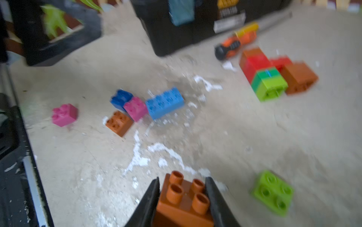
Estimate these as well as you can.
- sideways alignment to the pink brick located at (134, 107): left by 3.3 inches
- the screwdrivers located at (235, 42) side-to-side offset from the jaws: right by 4.4 inches
- gripper move toward the loose lime brick located at (273, 192): right by 4.1 inches / down by 1.9 inches / forward by 1.1 inches
- the long light-blue brick located at (164, 104) sideways distance from gripper: left by 1.1 inches
- lateral move to align with the dark-blue brick located at (120, 99): left by 4.5 inches
- in-hand camera vertical offset from the gripper's centerline to the screwdrivers located at (235, 42): up by 3.6 inches
- gap fingertips the orange-brown brick located at (184, 202): 0.8 inches
